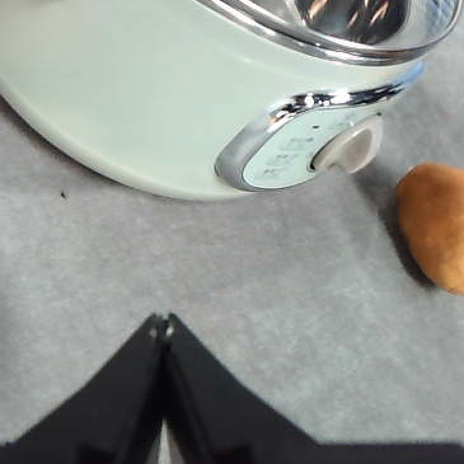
Prompt: If I poke the potato on its left side, will it slide toward the centre of the photo?
a) yes
b) no
Response: b

Prompt: Should someone who says the potato appears right of the gripper in the wrist camera view be corrected?
a) yes
b) no
Response: b

